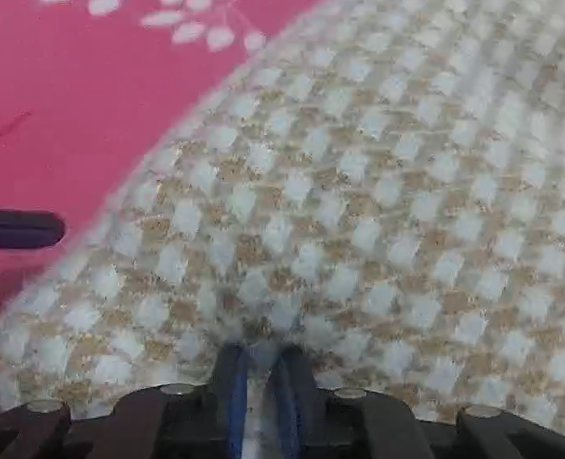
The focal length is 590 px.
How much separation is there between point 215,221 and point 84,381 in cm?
5.0

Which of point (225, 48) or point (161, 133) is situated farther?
point (225, 48)

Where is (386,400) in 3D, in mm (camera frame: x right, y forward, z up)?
(17, 95, -28)

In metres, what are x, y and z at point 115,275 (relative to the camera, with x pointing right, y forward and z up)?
(-0.039, 0.137, -0.011)

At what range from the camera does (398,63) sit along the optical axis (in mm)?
164

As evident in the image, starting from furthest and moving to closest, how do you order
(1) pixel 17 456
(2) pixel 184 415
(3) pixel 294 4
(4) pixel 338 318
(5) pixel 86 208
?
1. (3) pixel 294 4
2. (5) pixel 86 208
3. (4) pixel 338 318
4. (2) pixel 184 415
5. (1) pixel 17 456

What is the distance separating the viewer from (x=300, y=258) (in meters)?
0.140

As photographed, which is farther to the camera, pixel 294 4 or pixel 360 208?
pixel 294 4

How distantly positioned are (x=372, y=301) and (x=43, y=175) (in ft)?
0.457

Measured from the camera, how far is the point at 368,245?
14.0cm

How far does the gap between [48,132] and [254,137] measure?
0.116 metres

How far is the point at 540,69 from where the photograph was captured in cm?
17.4

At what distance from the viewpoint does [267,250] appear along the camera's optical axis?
0.141 metres

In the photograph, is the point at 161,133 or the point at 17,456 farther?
the point at 161,133

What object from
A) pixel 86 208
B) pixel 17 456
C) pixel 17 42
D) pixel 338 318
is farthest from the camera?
pixel 17 42

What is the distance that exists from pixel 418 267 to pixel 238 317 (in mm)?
43

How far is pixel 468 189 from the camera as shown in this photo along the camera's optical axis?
14.5cm

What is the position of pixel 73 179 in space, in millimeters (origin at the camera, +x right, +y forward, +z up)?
(-78, 215, 19)

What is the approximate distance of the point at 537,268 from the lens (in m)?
0.136

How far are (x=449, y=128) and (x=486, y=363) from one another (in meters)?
0.062

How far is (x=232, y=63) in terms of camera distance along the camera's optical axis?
282 mm

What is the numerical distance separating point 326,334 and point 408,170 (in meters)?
0.046

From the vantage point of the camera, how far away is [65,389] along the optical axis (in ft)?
0.372
